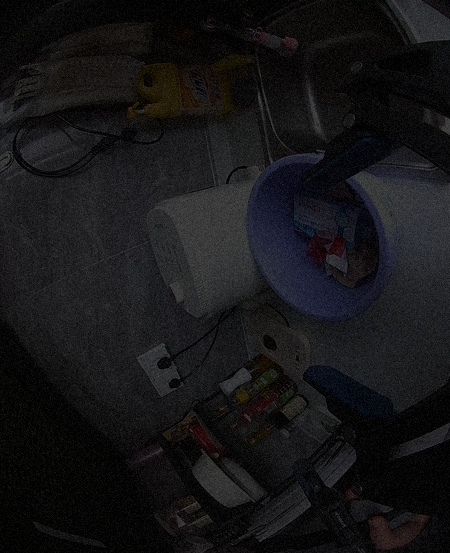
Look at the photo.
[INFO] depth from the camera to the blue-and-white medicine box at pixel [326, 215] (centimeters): 27
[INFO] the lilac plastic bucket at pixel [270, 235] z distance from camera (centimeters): 32
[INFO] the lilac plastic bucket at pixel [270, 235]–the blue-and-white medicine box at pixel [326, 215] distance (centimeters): 9
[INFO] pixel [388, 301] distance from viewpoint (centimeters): 31
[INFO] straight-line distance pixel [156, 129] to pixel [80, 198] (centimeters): 22
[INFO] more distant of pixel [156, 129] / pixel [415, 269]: pixel [156, 129]
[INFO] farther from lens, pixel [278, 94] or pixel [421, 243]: pixel [278, 94]
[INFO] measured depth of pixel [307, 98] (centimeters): 39
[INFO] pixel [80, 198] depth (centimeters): 37
